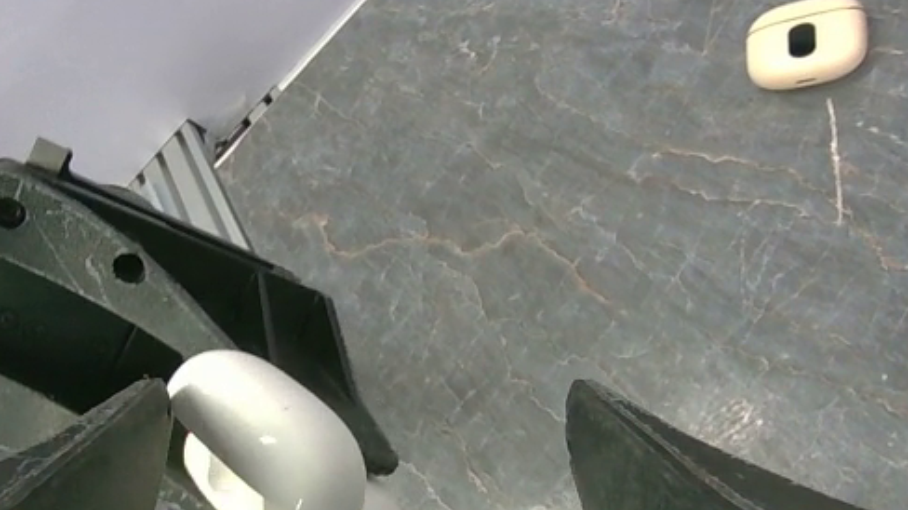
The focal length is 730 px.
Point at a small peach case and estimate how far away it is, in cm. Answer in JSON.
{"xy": [810, 43], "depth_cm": 35.6}
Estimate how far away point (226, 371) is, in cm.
14.9
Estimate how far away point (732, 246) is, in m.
0.37
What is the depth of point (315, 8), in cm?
67.5
